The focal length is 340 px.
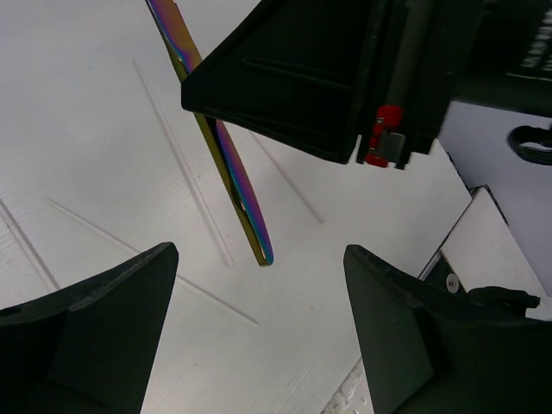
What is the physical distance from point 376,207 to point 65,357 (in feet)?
1.43

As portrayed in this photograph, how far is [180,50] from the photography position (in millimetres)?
142

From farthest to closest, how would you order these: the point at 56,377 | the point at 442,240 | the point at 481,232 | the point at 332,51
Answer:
the point at 481,232 → the point at 442,240 → the point at 332,51 → the point at 56,377

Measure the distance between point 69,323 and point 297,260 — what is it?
0.33 metres

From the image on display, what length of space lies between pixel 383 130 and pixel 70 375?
10.3cm

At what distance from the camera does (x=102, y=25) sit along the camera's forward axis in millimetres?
326

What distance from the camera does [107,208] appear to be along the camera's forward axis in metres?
0.30

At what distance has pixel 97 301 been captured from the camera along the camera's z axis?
83mm

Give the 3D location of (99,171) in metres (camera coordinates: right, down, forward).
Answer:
(-0.157, -0.037, 0.303)

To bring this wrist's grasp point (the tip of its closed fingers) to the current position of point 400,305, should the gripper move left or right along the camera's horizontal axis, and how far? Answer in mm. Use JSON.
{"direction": "right", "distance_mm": 38}

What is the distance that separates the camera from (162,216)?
1.061 feet

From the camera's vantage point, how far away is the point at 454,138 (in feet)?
1.92

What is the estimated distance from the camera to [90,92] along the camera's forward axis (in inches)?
12.22

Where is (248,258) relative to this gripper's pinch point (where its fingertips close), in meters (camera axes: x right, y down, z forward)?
(-0.020, 0.032, 0.210)

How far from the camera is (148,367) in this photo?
0.12 metres

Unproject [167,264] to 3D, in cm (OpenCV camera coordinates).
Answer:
(-4.3, 2.1, 13.7)

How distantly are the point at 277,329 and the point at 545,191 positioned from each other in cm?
49.6

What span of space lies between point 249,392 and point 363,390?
14.9 centimetres

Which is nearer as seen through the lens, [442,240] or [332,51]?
[332,51]

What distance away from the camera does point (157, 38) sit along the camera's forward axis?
1.151 ft

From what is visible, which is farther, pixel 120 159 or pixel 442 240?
pixel 442 240

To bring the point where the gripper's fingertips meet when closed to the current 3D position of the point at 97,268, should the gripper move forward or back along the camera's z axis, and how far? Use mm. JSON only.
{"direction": "forward", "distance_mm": 139}

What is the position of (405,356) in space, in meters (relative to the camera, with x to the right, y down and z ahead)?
(0.033, 0.035, 0.082)

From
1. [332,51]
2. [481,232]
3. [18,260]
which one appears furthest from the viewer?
[481,232]

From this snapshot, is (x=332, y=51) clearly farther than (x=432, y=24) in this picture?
Yes

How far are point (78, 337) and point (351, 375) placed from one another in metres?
0.39

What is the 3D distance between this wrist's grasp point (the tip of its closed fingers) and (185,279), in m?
0.20
